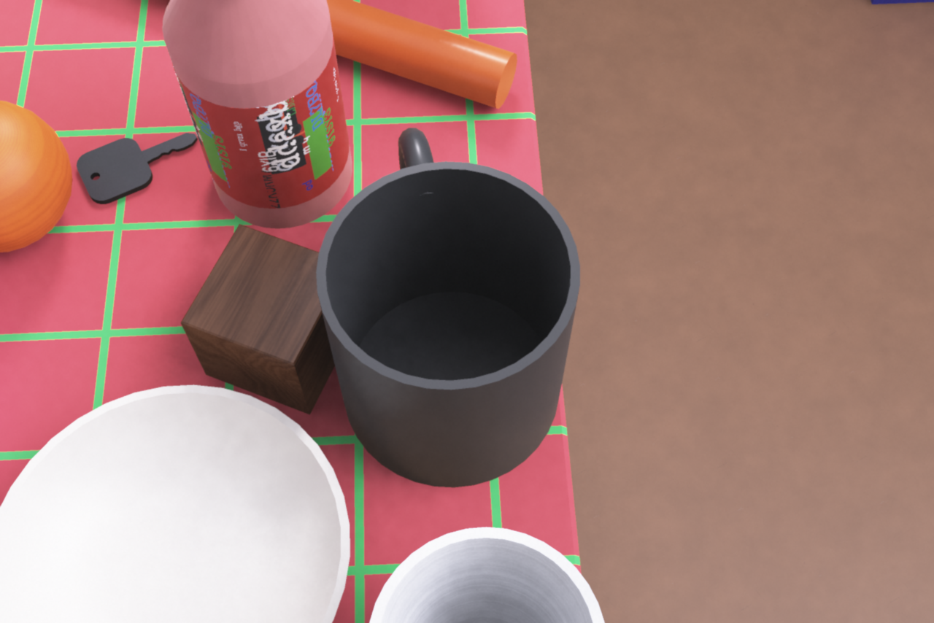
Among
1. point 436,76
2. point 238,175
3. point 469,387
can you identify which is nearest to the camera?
point 469,387

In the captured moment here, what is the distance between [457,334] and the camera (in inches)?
16.87

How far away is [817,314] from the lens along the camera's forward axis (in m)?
1.504

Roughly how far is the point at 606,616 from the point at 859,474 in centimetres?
37.5

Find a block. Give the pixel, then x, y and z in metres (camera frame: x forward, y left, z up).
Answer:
(263, 320), at (0.386, 0.071, -0.003)

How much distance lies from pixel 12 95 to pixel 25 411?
15.5 centimetres

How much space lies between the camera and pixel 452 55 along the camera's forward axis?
0.468 metres

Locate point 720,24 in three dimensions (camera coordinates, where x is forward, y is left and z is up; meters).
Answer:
(1.750, -0.401, 0.454)

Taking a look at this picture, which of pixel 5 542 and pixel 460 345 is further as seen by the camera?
pixel 460 345

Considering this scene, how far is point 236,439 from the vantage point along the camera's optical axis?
39.8 cm

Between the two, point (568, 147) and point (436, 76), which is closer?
point (436, 76)

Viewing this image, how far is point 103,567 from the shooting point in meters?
0.385

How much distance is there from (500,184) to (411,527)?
5.00 inches

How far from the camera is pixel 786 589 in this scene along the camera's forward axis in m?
1.327

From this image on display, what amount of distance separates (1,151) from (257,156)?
9.5 cm

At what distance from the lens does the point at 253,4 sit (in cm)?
36.4

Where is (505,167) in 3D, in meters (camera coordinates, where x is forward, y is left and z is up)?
(0.471, -0.016, 0.061)

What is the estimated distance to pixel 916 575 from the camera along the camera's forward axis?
133.5 centimetres
